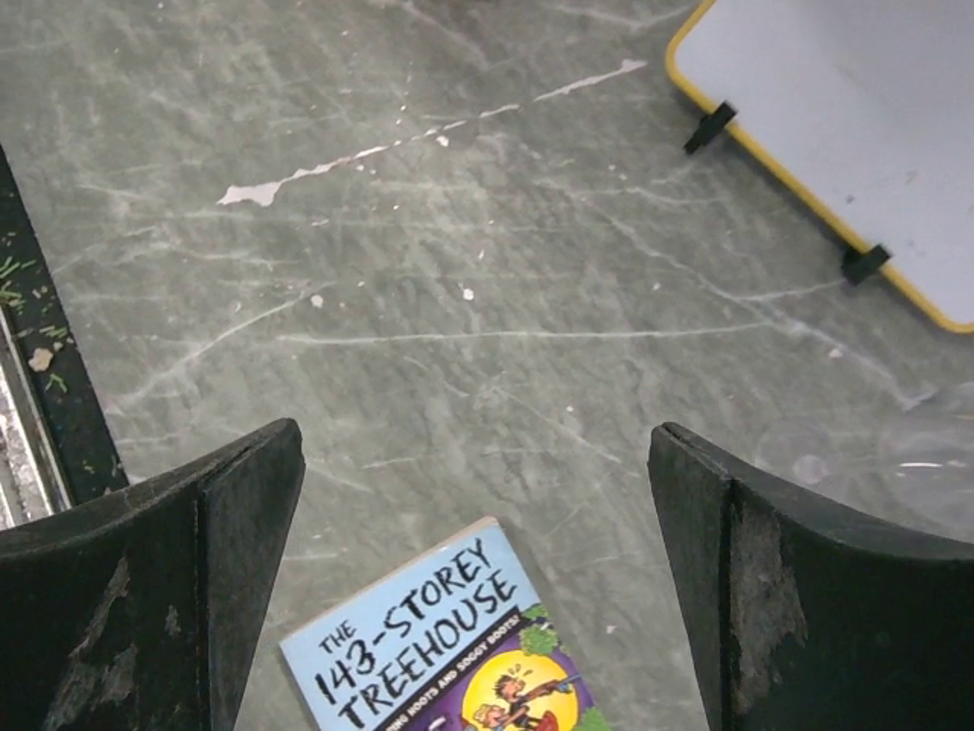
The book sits 31.7 centimeters from the camera.
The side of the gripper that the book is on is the left.
